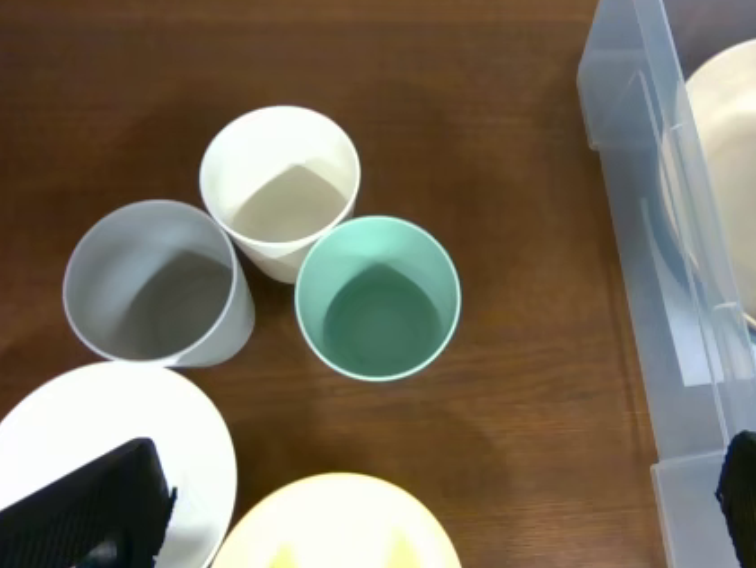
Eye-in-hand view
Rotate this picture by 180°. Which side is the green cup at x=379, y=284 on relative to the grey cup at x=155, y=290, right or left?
left

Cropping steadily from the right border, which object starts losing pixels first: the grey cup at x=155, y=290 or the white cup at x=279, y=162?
the white cup

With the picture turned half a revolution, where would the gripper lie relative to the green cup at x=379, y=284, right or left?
left

